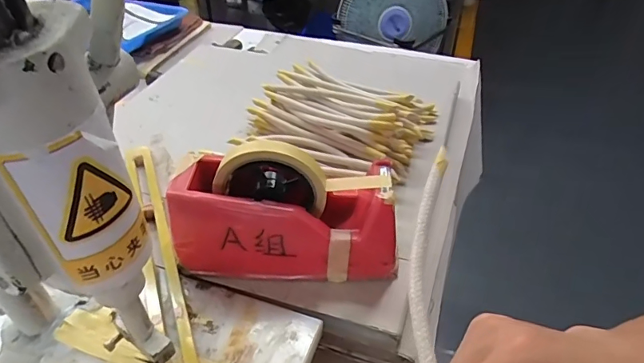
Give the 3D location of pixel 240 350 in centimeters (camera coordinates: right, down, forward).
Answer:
(-6.6, 13.7, 36.9)

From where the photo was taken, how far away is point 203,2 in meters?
1.99

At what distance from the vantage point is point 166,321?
1.273ft

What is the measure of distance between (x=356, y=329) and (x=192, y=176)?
0.19 meters

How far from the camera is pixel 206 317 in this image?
1.284 feet

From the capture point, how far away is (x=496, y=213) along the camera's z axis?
1.78 metres

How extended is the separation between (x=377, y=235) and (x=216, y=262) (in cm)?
14.6

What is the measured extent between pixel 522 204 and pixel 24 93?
1.92 meters

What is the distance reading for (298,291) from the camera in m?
0.41

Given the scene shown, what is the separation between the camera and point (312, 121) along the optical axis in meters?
0.53

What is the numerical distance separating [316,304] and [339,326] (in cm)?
2.8

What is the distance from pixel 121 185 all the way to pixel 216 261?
0.19 m

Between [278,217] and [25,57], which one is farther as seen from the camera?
[278,217]

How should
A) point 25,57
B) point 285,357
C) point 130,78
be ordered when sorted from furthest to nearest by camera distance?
point 285,357 > point 130,78 > point 25,57

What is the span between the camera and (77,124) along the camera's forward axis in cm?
19.4

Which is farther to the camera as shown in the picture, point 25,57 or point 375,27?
point 375,27

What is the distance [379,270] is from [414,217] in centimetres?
9.5

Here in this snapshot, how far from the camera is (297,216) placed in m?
0.38

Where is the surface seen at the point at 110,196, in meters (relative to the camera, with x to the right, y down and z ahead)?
(-0.104, 0.007, 0.223)

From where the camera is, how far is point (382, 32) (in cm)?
166.5

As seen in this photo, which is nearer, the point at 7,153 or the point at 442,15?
the point at 7,153

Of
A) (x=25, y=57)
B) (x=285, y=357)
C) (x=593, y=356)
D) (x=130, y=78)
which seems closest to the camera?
(x=25, y=57)

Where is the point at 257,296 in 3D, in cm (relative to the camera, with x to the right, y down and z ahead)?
(-5.8, 10.3, 40.9)
